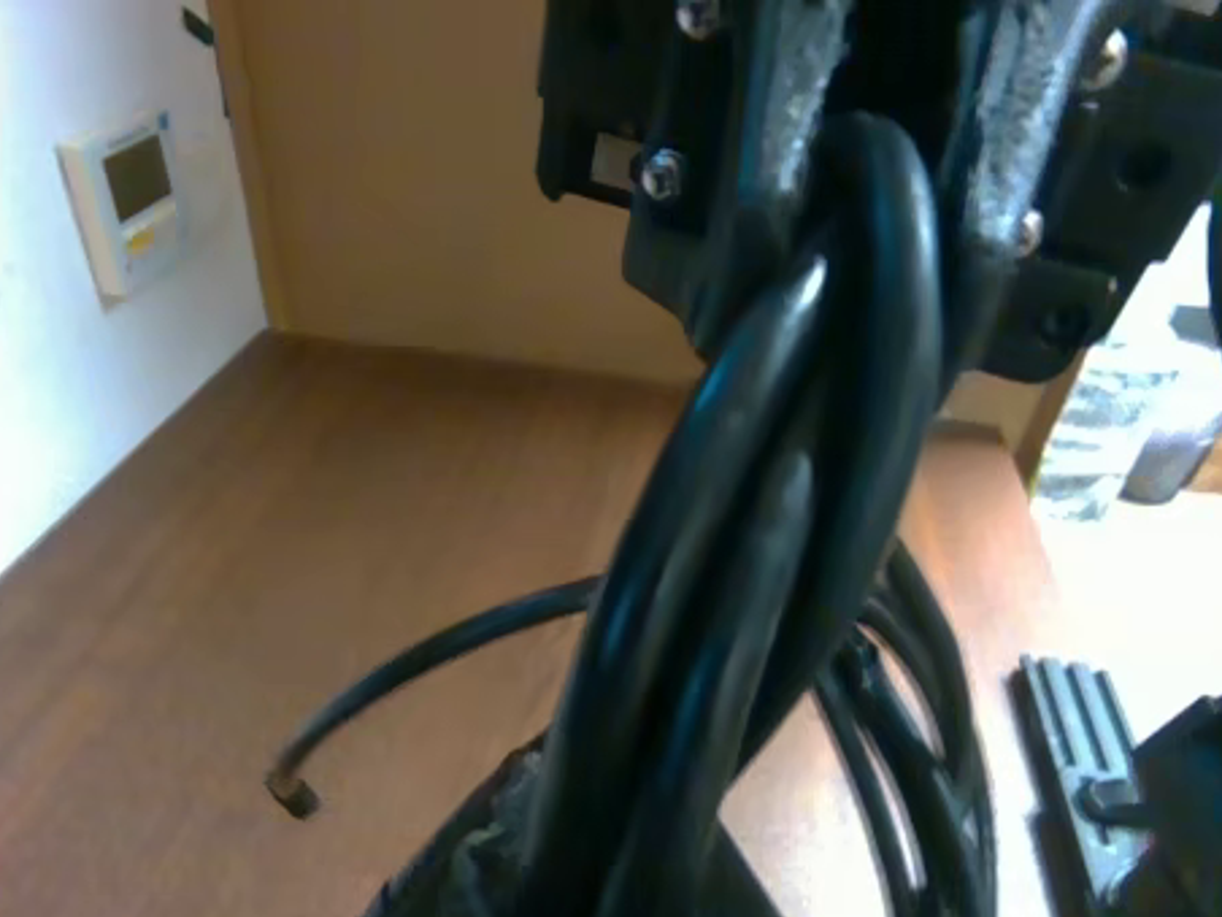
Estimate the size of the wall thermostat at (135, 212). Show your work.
Actual size ≈ 11.7 cm
Opposite edges: (111, 131), (154, 273)
Size in pixels = √((154 - 111)² + (273 - 131)²) = 148 px
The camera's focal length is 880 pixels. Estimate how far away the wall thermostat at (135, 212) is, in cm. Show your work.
Depth = focal length · actual size / size in pixels = 880 · 11.7 / 148 = 69.6 cm
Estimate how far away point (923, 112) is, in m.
0.077
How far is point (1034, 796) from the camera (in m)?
0.548
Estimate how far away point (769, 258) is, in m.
0.069
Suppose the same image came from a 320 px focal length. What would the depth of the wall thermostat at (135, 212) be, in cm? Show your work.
Depth = focal length · actual size / size in pixels = 320 · 11.7 / 148 = 25.3 cm
